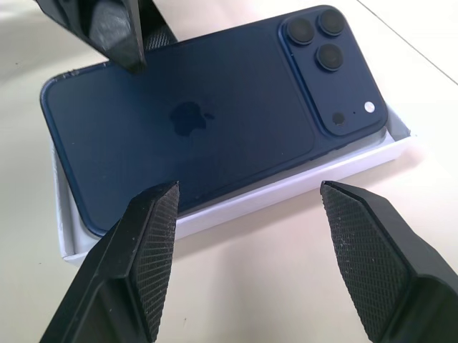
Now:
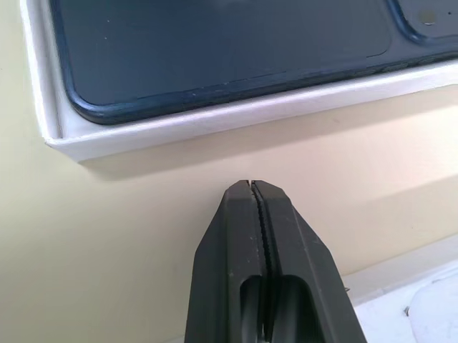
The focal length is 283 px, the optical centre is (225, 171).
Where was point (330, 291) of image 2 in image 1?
on the gripper
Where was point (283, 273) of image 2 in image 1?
on the gripper
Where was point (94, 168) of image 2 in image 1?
out of view
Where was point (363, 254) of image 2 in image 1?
out of view
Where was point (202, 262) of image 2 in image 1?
on the gripper
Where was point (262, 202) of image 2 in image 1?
on the gripper
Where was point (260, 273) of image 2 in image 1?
on the gripper
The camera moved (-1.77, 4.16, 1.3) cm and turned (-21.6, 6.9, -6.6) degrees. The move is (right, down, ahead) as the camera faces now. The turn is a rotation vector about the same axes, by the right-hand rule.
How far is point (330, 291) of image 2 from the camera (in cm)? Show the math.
Same point in image 1: it moves with the camera, so can't triangulate
Depth ~ 5.8 cm
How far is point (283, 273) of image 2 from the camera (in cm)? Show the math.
Same point in image 1: it moves with the camera, so can't triangulate
Depth ~ 5.8 cm
